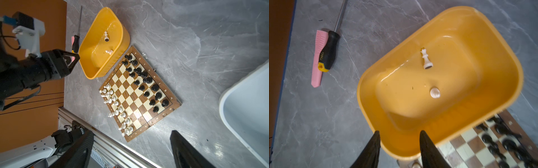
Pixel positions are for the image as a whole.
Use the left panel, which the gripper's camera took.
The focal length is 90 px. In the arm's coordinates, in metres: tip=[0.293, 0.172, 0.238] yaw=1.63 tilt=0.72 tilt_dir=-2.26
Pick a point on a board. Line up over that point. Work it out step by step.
Board: pixel (128, 95)
Going straight down, the gripper lands at: (169, 99)
Error right in the picture: about -0.145 m
Error up in the picture: about 0.001 m
Picture right, in the arm's axes = (cos(yaw), sin(yaw)) = (cos(1.63), sin(1.63)) = (-0.059, 0.998)
Picture up, in the arm's axes = (-sin(yaw), cos(yaw)) = (-0.998, -0.059)
Move = error right * picture right + error up * picture up = -0.145 * (-0.059, 0.998) + 0.001 * (-0.998, -0.059) = (0.008, -0.145) m
New position = tip + move = (0.293, 0.172) + (0.008, -0.145) = (0.301, 0.027) m
Distance to move = sqrt(0.008^2 + (-0.145)^2) = 0.145 m
Lined up before moving (within 0.02 m)? 0.145 >= 0.02, so no
